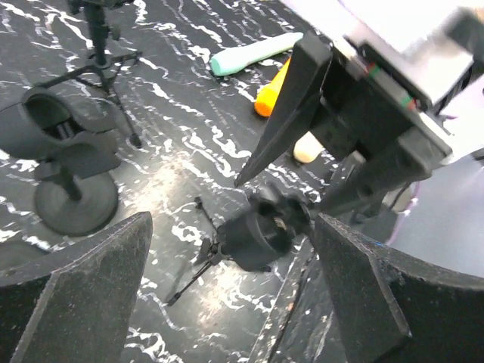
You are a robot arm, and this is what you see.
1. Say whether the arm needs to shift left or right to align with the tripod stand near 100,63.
Left.
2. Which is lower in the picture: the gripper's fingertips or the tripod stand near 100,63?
The gripper's fingertips.
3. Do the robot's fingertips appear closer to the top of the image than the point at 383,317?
Yes.
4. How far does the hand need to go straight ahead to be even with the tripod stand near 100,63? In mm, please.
304 mm.
